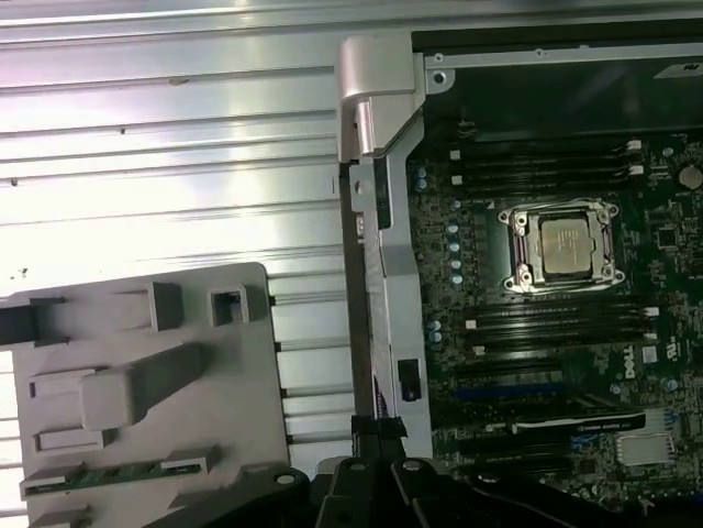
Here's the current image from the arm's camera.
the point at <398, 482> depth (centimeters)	10.8
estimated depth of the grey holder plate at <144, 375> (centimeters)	24.4
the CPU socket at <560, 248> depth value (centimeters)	35.4
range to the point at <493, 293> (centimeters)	35.9
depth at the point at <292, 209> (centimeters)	37.6
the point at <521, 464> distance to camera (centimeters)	35.3
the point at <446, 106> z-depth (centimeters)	28.4
